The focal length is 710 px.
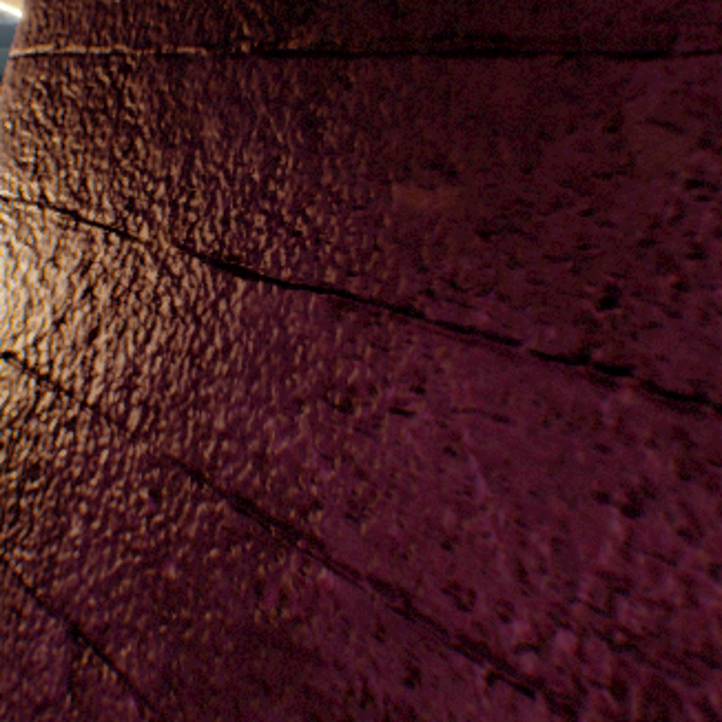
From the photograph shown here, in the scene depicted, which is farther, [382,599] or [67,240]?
[67,240]

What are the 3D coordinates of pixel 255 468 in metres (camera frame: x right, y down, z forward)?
(-0.18, 0.17, 1.24)

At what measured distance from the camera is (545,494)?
3.19ft

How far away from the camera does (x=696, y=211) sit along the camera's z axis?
2.86 feet

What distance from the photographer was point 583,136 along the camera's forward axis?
0.94 metres

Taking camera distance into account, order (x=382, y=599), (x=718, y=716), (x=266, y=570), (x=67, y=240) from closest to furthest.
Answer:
(x=718, y=716) → (x=382, y=599) → (x=266, y=570) → (x=67, y=240)

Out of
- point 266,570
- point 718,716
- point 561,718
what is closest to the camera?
point 718,716

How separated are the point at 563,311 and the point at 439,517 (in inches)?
13.0

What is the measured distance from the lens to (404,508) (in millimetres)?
1084

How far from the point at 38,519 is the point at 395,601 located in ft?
3.02

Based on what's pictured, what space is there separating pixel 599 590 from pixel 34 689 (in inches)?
48.3

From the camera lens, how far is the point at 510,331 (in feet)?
3.27

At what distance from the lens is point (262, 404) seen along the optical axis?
4.07 ft

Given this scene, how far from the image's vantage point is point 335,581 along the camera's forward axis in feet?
3.76

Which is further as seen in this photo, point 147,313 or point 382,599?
point 147,313

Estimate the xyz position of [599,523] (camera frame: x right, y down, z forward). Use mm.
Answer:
(273, 179, 937)

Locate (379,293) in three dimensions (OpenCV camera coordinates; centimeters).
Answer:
(2, -11, 111)

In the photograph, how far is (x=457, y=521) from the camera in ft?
3.40

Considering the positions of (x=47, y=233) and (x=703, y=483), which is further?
(x=47, y=233)

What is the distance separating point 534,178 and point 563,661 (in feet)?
1.95

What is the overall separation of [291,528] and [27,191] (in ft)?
3.81

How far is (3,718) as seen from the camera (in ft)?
5.35

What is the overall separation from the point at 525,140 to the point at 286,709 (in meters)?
0.92
